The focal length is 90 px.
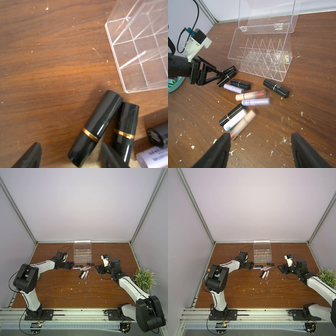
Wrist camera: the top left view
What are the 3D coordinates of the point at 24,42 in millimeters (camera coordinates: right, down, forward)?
(-76, -49, 113)

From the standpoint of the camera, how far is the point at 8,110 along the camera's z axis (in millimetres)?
96

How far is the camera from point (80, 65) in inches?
4.82

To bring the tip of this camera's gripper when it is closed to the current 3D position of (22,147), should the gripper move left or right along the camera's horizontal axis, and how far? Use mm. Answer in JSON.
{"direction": "left", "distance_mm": 55}

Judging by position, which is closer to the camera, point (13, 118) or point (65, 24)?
point (13, 118)

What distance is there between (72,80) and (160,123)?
0.395 feet

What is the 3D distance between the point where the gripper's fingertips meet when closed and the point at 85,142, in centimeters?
1.5

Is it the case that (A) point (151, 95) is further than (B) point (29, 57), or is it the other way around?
(A) point (151, 95)

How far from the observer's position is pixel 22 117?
0.098m

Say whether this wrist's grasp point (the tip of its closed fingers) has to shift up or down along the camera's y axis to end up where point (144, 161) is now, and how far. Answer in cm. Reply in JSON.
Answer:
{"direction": "down", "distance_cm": 2.0}

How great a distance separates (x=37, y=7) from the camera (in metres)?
0.124

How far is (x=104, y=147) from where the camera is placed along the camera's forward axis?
0.086 meters

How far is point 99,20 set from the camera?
0.451ft

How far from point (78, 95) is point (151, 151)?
3.82 inches

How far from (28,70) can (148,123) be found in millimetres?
160

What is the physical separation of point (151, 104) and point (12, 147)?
6.86 inches

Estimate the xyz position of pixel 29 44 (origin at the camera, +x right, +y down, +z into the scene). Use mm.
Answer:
(-70, -47, 114)

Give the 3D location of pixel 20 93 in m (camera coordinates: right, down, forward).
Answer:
(-0.075, 0.010, 0.102)

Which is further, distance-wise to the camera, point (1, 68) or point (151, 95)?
point (151, 95)

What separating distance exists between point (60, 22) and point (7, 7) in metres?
0.071

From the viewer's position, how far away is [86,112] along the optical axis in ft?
0.374

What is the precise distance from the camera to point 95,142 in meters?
0.096

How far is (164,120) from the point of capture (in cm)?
13.1

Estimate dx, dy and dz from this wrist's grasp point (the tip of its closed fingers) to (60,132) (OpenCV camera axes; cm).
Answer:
(-1.4, -0.4, 1.4)
